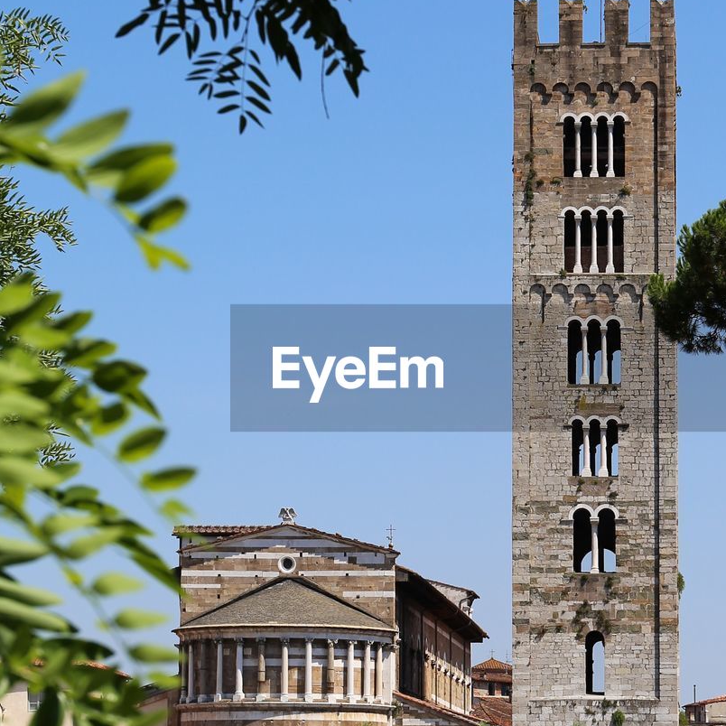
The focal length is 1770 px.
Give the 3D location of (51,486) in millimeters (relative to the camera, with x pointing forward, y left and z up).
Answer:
(2049, 360, -142)

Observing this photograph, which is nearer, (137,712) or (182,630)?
(137,712)

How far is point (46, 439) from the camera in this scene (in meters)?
2.06

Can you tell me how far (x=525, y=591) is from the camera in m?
50.5

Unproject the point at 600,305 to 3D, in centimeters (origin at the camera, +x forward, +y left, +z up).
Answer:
(5183, -697, 168)

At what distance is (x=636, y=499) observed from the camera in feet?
168

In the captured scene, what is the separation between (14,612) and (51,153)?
1.75 feet

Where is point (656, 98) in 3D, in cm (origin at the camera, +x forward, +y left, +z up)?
(5308, -885, 795)

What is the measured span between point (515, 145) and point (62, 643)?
167 ft

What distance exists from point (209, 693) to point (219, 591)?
3.57 metres

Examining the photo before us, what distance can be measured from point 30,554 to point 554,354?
1964 inches

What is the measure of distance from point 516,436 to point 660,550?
17.5 ft

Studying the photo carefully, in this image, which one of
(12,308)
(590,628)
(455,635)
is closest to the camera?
(12,308)

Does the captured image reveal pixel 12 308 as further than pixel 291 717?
No

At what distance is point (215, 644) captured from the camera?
51.2 meters

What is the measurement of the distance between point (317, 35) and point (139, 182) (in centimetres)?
263

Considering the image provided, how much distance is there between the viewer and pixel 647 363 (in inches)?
2025

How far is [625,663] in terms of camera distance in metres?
50.3

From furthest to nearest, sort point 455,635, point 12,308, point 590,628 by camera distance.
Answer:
point 455,635 → point 590,628 → point 12,308

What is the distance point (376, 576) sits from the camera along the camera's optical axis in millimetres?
54613

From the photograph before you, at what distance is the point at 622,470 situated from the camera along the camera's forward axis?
5136 centimetres

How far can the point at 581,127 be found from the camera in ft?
173

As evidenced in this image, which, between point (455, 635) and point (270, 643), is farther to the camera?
point (455, 635)
